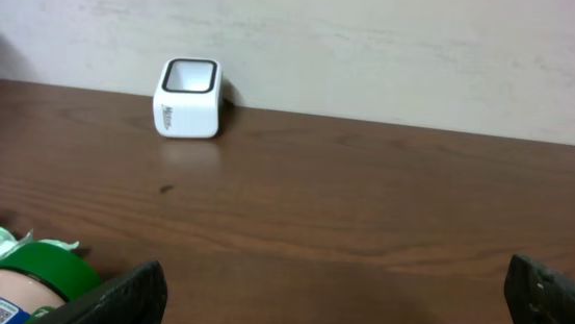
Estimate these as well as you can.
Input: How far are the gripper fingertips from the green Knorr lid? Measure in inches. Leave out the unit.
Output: 8.7
